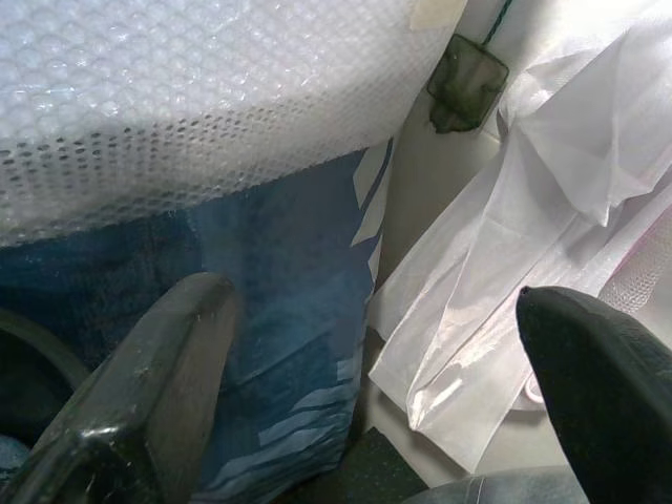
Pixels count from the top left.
> I want the one farther from the camera, pixel 200,314 or pixel 117,161.
pixel 117,161
> Could you estimate how far pixel 209,410 is from the camera?
about 82 millimetres
> Distance of pixel 600,435 from camera < 50 millimetres? Return a boolean.
false
> Camera-wise, pixel 112,362 or pixel 627,259, which is closer?
pixel 112,362
> Range to pixel 469,426?
about 512 millimetres
